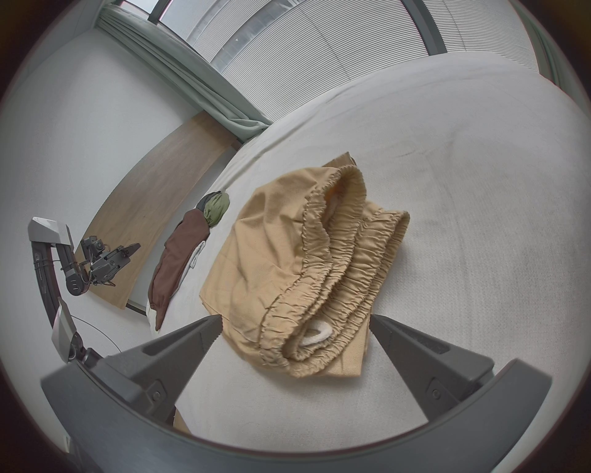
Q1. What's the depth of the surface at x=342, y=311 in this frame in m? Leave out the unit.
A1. 0.100

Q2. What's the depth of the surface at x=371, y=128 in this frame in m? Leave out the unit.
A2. 0.235

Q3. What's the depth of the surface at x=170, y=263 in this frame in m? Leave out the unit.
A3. 0.423

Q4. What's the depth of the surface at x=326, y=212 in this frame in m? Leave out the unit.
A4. 0.122

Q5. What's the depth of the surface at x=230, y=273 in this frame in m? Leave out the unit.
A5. 0.186

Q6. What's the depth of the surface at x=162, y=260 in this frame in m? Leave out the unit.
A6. 0.485

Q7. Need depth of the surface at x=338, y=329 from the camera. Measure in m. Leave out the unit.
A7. 0.095

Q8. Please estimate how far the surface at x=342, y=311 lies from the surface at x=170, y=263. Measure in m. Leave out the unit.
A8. 0.532

